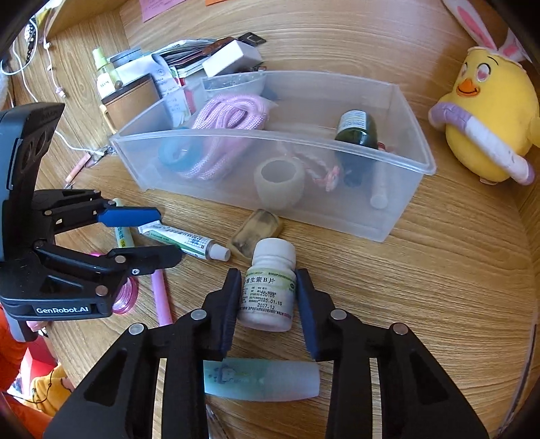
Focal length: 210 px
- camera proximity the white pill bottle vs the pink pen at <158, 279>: white pill bottle
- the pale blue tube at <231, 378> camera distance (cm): 8.1
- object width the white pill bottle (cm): 2.6
